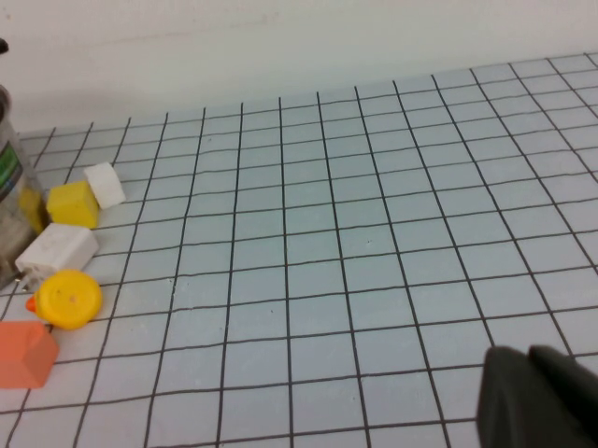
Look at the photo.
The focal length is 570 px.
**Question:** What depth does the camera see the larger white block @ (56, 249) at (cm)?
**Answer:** 49.8 centimetres, roughly.

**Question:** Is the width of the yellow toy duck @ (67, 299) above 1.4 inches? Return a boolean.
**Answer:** True

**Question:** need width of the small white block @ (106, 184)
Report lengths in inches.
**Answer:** About 1.1 inches across.

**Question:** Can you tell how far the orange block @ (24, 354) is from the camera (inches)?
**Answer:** Its depth is about 15.9 inches.

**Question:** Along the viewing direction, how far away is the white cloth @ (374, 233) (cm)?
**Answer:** I'd say 51.0 centimetres.

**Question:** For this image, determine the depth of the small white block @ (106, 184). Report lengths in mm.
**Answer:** Close to 572 millimetres.

